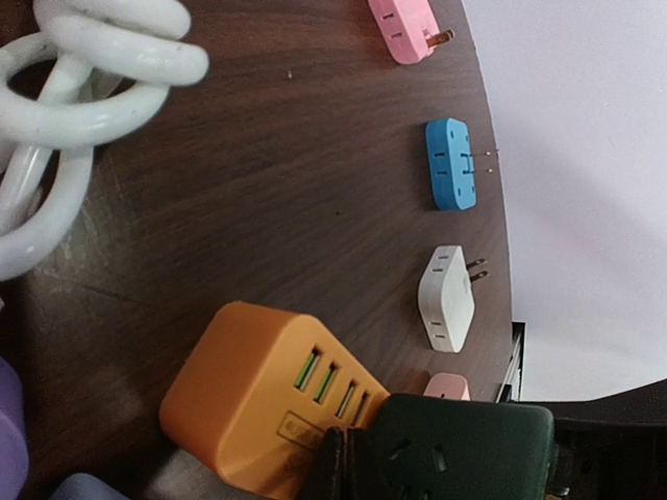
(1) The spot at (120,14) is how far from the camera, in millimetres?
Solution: 39
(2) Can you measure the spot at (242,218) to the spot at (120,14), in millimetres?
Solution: 75
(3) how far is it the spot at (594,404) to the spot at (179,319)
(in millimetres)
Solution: 139
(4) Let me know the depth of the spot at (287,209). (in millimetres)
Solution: 125
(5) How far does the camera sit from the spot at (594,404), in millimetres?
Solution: 94
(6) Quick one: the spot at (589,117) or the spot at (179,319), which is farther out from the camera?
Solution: spot at (589,117)
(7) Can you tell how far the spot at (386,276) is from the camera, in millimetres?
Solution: 181
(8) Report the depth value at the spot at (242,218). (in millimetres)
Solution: 109
